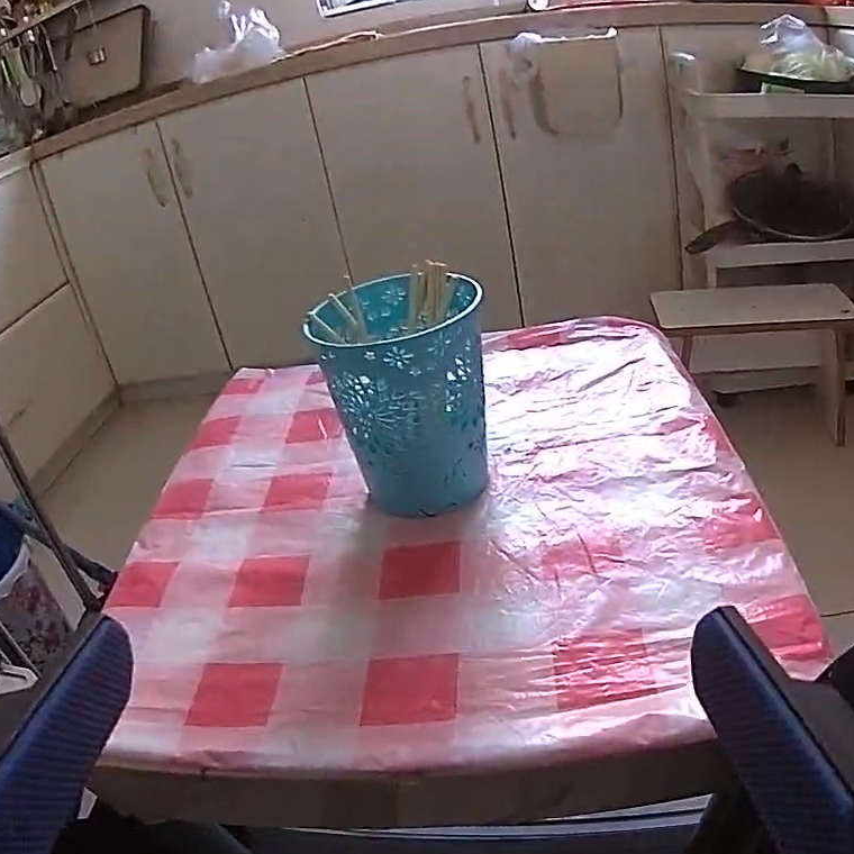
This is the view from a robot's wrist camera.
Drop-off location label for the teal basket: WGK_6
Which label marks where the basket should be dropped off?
WGK_6
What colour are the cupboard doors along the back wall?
The cupboard doors are a cream or off-white colour.
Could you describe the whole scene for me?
A small table with a shiny red-and-white checked cover stands in a kitchen, with a teal basket of thin sticks on it. Behind it are pale cupboards under a countertop, and on the right there is a shelf rack with a dark pan and a low stool. Two dark blue gripper fingers reach in from the bottom corners.
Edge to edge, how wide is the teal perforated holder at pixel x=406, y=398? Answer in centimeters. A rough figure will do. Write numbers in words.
Eleven centimetres.
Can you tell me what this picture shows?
It shows a blue-green perforated bucket holding thin sticks, standing on a table with a checked plastic cover in a kitchen.
